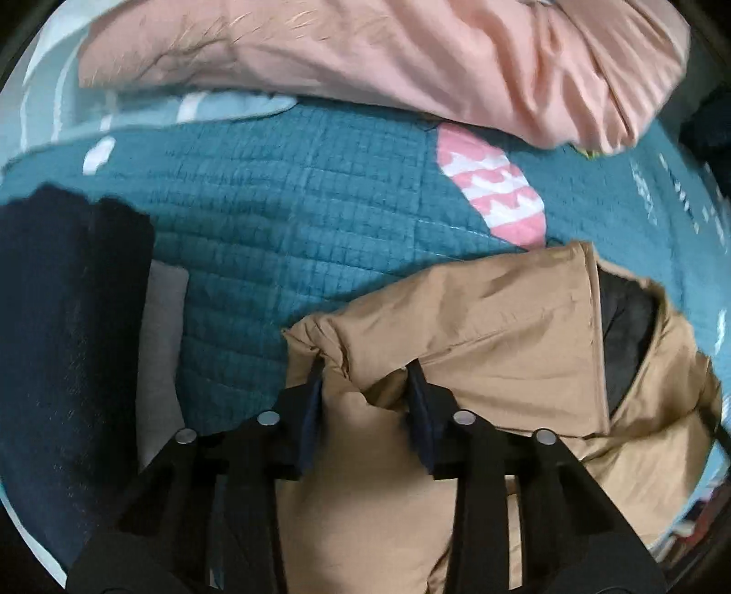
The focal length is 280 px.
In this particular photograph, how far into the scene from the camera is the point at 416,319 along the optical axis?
12.3 cm

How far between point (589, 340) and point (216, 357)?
222 millimetres

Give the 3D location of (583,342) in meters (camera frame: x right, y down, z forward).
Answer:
(0.136, 0.030, 0.135)

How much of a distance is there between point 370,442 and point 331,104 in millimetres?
202

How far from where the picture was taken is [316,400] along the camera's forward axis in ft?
0.314

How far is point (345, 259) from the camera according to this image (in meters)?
0.147

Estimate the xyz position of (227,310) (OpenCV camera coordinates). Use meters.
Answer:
(-0.073, 0.009, 0.135)

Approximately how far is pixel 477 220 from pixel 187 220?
17.8 centimetres

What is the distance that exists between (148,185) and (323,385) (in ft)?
0.576

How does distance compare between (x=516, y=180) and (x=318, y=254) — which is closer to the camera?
(x=318, y=254)

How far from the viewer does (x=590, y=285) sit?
0.466 ft

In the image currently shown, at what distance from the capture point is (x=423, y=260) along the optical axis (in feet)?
0.500

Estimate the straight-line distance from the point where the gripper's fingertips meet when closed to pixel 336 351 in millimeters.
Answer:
20

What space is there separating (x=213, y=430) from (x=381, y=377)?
97 millimetres

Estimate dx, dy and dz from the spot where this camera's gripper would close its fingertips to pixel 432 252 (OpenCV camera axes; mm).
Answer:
(38, -58, 24)

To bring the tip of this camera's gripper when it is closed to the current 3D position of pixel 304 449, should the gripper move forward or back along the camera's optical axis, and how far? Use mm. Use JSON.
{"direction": "back", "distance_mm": 58}

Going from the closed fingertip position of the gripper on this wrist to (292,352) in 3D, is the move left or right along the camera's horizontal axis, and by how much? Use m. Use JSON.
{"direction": "left", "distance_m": 0.033}

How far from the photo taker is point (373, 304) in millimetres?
125

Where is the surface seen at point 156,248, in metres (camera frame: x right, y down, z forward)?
(-0.126, -0.028, 0.133)

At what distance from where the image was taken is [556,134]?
13.0 centimetres

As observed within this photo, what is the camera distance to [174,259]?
134 millimetres

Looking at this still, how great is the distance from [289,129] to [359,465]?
19.0 centimetres

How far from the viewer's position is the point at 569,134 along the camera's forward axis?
12.4cm

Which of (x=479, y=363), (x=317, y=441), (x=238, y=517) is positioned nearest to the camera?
(x=238, y=517)

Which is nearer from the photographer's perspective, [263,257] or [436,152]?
[263,257]

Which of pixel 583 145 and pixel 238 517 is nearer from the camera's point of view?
pixel 238 517

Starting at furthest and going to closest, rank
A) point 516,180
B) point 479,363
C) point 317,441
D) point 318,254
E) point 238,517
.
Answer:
point 516,180
point 318,254
point 479,363
point 317,441
point 238,517
